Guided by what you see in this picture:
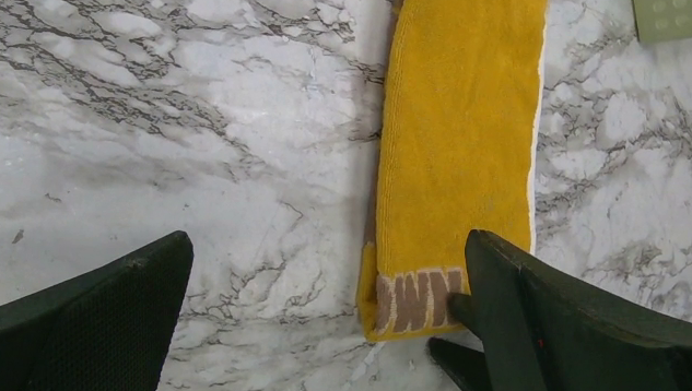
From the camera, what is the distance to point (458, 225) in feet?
0.981

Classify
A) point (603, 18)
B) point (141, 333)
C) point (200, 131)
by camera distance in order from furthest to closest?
point (603, 18)
point (200, 131)
point (141, 333)

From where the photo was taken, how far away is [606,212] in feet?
1.359

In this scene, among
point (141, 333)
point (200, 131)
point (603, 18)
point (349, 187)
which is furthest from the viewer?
point (603, 18)

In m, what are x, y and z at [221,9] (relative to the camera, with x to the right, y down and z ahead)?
(-0.060, -0.090, 0.226)

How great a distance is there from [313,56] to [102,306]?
0.618ft

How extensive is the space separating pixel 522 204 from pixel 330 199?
0.141 metres

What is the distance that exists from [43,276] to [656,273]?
518 mm

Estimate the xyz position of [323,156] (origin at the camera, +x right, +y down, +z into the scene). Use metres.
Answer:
(-0.013, -0.022, 0.263)

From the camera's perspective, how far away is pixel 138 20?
8.19 inches

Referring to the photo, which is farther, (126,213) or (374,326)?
(374,326)

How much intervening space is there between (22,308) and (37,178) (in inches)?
5.09

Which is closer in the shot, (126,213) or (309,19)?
(126,213)

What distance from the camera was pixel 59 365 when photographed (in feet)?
0.270

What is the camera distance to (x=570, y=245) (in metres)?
0.391

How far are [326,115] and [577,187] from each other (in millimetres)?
243

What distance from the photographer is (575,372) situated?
8.2 centimetres

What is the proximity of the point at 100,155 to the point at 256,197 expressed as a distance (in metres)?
0.075

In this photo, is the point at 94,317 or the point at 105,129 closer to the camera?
the point at 94,317

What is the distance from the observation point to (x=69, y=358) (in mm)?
85

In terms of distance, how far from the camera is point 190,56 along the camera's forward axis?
0.221 m

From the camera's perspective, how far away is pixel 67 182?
0.657ft

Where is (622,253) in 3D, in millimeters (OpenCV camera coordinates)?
(256, 54, 434)
